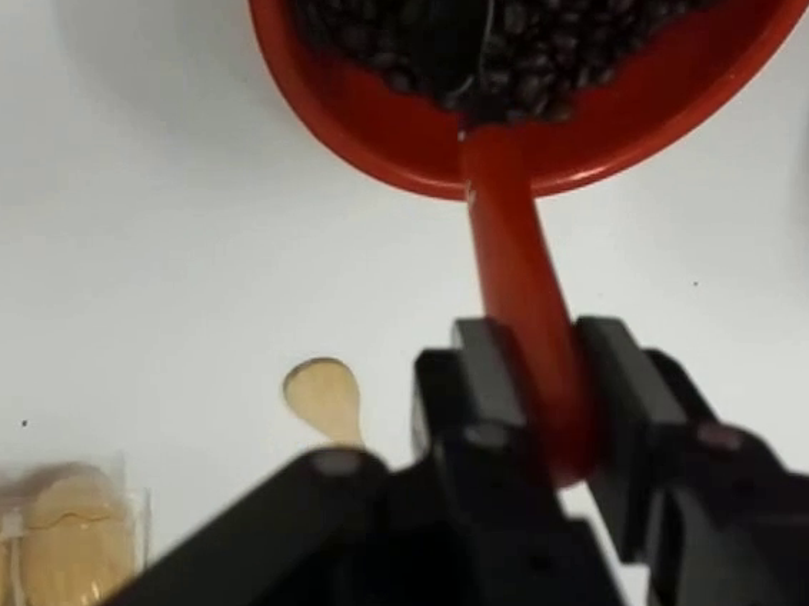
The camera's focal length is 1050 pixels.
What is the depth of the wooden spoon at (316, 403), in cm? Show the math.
True size: about 2.9 cm
Opposite edges: (288, 405), (359, 401)
Size in the image = sqrt((359 - 288)^2 + (405 - 401)^2) = 71 px
Depth = focal length * true size / size in the image = 1050 * 2.9 / 71 = 42.9 cm
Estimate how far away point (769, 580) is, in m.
0.10
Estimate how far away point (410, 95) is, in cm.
30.9
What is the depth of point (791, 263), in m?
0.44
